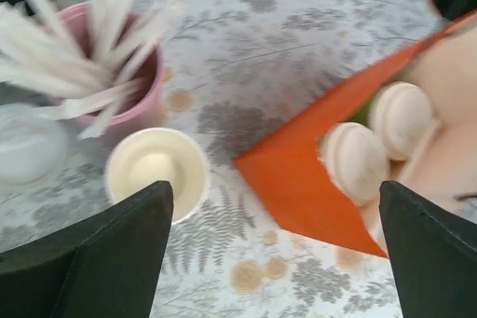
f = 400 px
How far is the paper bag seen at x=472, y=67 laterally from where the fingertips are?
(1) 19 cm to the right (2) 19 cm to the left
(1)
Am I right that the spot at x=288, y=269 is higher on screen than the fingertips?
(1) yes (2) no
(2)
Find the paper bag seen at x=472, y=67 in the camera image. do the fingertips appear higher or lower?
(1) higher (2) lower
(2)
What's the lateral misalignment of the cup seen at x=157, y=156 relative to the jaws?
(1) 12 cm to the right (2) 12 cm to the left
(2)
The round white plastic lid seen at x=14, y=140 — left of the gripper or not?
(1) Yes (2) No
(1)
